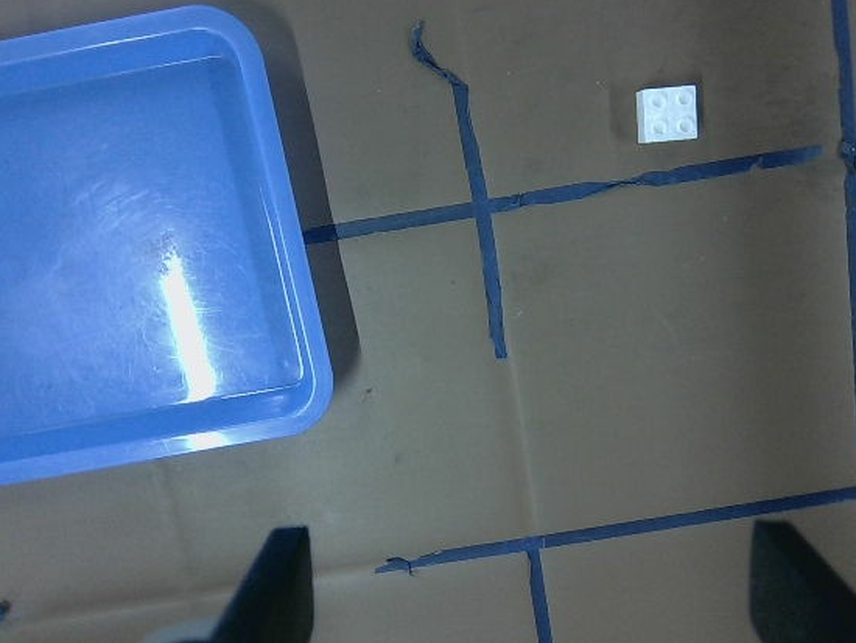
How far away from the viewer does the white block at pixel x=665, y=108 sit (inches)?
17.0 in

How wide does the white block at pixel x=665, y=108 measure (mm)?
35 mm

